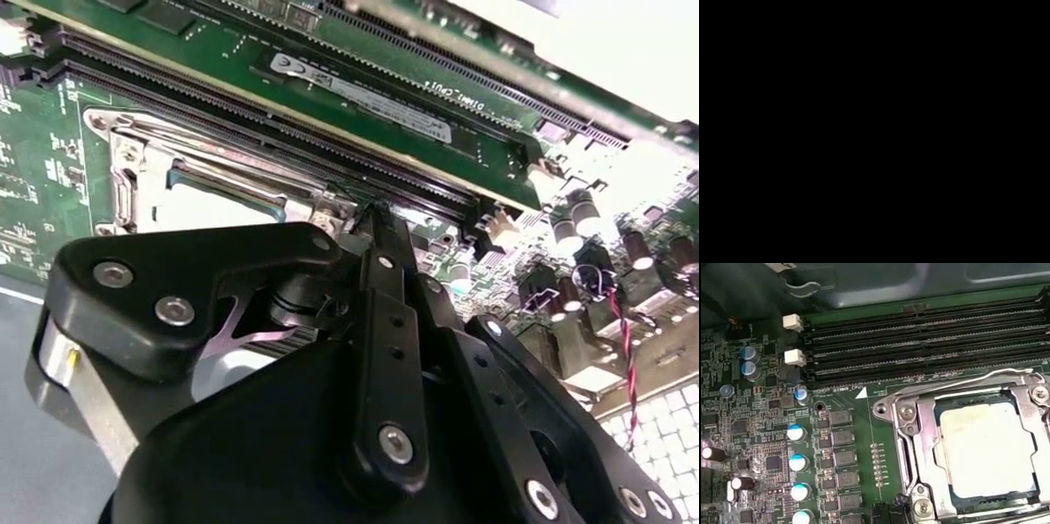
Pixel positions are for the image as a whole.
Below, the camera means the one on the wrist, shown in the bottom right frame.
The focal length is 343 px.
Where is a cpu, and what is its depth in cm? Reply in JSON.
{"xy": [988, 450], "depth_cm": 16.7}
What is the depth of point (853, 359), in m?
0.189
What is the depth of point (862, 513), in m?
0.166
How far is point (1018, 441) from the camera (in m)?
0.168
